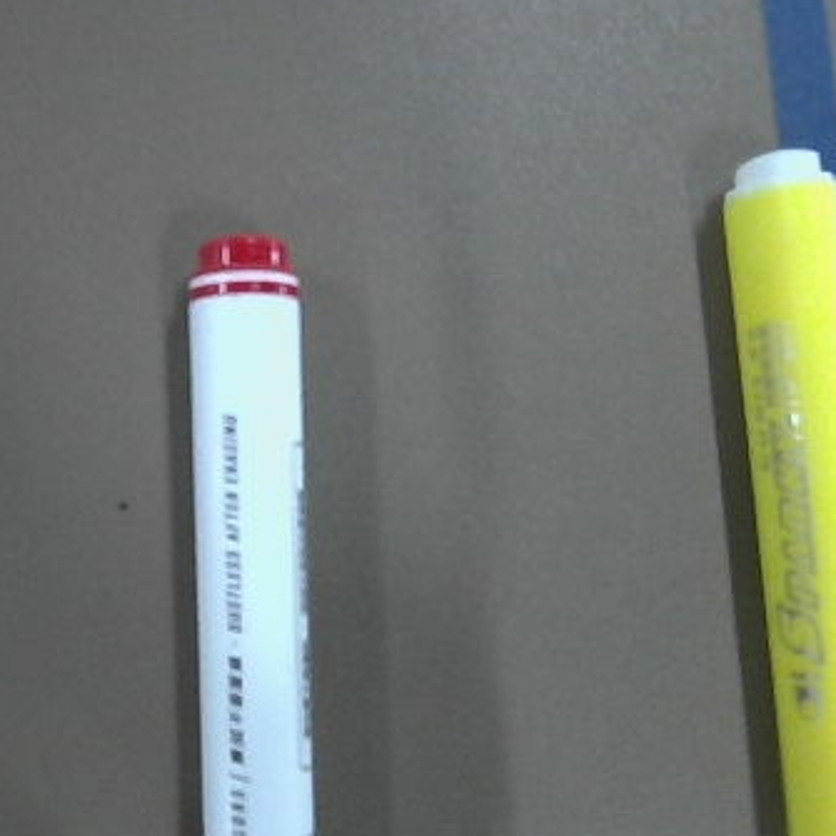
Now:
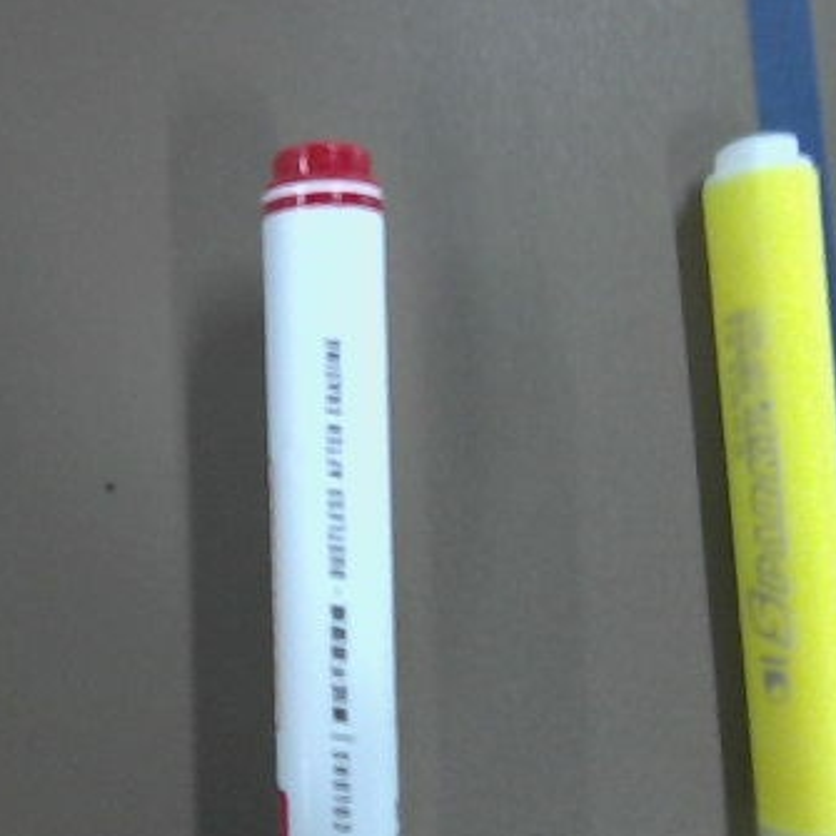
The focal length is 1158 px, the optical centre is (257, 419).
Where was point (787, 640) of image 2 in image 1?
[818, 655]
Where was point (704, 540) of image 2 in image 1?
[731, 553]
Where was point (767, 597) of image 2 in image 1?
[796, 612]
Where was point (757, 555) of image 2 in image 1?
[785, 569]
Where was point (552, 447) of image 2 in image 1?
[574, 462]
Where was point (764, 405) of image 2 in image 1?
[790, 417]
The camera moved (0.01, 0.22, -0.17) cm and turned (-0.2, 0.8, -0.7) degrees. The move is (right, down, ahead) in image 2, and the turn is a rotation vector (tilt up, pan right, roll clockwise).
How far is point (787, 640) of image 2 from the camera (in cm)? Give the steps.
Same point in image 1: (818, 655)
Lens distortion: small
Corrected for the turn = (818, 655) rotated by (0.2, -0.8, 0.7) degrees = (795, 656)
Disparity in y = 656 - 640 = 16 px
Pixels from centre = 656 - 419 = 237 px
Depth = (focal length · move down - pixels from centre · move ahead) / disparity = (1158 · 0.22 - 237 · (-0.17)) / 16 = (254.76 - (-40.29)) / 16 = 295.05 / 16 = 18.4 cm
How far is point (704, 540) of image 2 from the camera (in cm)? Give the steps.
Same point in image 1: (731, 553)
Lens distortion: small
Corrected for the turn = (731, 553) rotated by (0.2, -0.8, 0.7) degrees = (710, 554)
Disparity in y = 554 - 540 = 14 px
Pixels from centre = 554 - 419 = 135 px
Depth = (focal length · move down - pixels from centre · move ahead) / disparity = (1158 · 0.22 - 135 · (-0.17)) / 14 = (254.76 - (-22.95)) / 14 = 277.71 / 14 = 19.8 cm
